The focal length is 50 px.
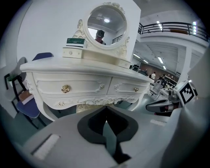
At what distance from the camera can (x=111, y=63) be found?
51.9 cm

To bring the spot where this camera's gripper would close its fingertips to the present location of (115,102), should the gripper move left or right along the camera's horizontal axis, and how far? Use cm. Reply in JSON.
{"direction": "right", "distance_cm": 6.5}

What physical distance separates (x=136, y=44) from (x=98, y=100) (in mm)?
3689

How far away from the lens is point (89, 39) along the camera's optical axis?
14.99 inches

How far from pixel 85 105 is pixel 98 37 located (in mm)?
668

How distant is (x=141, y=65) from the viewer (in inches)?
169.14

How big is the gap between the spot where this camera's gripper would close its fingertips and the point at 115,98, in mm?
218

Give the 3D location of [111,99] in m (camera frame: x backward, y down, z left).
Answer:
(-0.305, 0.105, -0.039)

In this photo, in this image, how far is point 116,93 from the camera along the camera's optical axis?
29.8cm

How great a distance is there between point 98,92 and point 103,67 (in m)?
0.128

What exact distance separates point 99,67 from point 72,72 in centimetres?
10.2

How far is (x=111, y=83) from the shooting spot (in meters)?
0.249

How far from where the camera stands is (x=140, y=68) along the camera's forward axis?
173.54 inches

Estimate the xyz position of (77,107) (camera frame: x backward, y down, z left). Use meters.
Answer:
(-0.351, 0.200, 0.227)

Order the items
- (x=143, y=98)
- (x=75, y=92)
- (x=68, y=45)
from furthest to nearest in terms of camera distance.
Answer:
(x=143, y=98) > (x=68, y=45) > (x=75, y=92)

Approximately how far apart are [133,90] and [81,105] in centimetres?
41.4

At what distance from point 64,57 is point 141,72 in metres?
5.645

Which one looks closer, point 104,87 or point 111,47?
point 104,87

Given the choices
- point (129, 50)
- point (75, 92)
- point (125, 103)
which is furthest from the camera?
point (125, 103)

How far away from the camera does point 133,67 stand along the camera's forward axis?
4642 millimetres

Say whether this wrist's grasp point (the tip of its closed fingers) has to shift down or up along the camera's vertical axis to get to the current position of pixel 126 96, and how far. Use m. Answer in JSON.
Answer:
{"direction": "down", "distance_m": 0.042}

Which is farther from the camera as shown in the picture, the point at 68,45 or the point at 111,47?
the point at 111,47

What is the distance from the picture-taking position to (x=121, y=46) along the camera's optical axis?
0.505 m

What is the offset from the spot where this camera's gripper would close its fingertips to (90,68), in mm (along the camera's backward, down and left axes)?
(-52, -105, 59)

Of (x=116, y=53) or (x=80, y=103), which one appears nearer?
(x=80, y=103)

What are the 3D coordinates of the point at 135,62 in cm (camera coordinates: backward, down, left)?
(-414.6, -196.5, -285.9)

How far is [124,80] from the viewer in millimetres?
258
